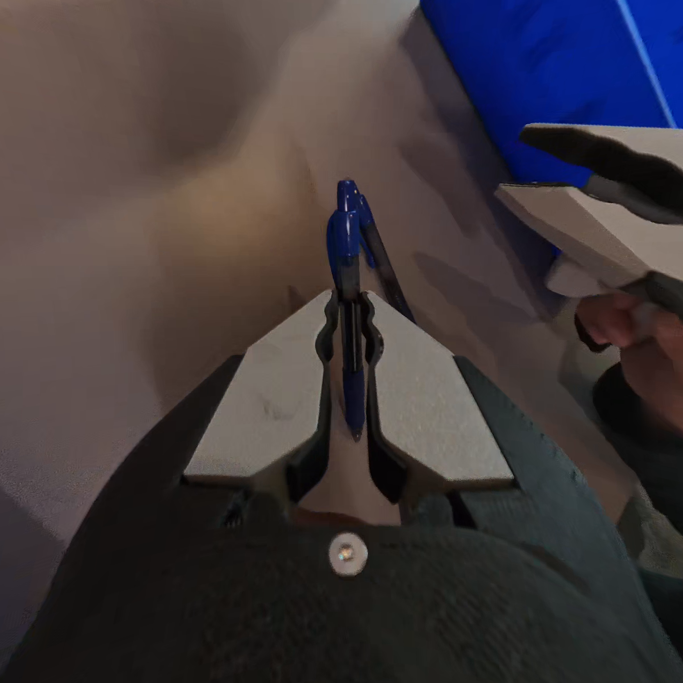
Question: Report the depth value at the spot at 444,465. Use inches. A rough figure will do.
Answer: 3in.

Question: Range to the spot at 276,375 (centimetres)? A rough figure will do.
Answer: 9cm.

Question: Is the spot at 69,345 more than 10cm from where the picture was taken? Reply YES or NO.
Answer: YES.

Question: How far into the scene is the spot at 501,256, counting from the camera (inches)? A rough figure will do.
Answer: 10in.

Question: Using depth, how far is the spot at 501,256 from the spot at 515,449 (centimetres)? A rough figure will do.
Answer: 23cm.

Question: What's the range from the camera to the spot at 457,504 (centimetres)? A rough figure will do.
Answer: 6cm.

